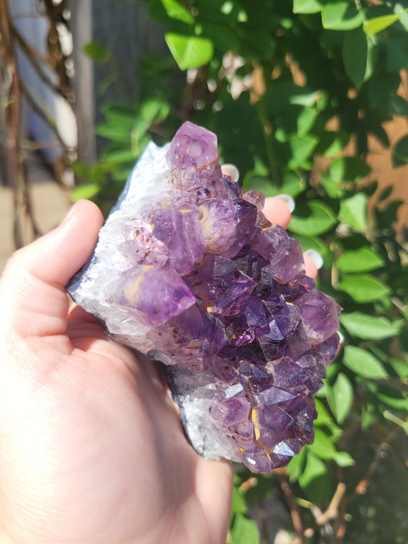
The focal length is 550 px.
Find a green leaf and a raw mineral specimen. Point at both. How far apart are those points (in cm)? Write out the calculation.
Green leaf: at (370, 326), depth ~ 26.8 cm
Raw mineral specimen: at (215, 302), depth ~ 20.9 cm
Offset in the image plane ~ 7.9 cm
Depth offset = 26.8 - 20.9 = 5.9 cm
Distance = sqrt(offset in the image plane**2 + depth offset**2) = sqrt(7.9**2 + 5.9**2) = 9.9 cm
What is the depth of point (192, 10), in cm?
23.3
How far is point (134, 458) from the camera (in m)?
0.209
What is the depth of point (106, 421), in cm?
20.6
